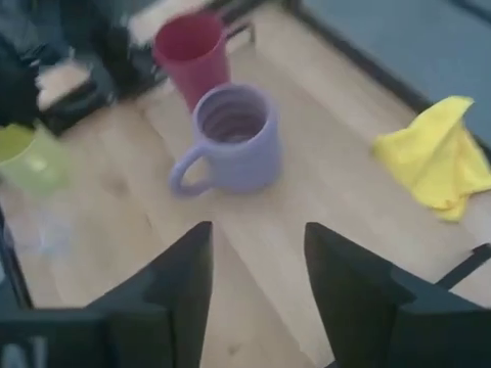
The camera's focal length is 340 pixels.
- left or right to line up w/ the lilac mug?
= left
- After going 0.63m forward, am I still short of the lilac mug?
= no
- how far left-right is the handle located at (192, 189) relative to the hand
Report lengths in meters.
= left 0.057
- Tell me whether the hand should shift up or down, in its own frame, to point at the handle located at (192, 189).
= down
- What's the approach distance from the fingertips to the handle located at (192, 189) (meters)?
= 0.245
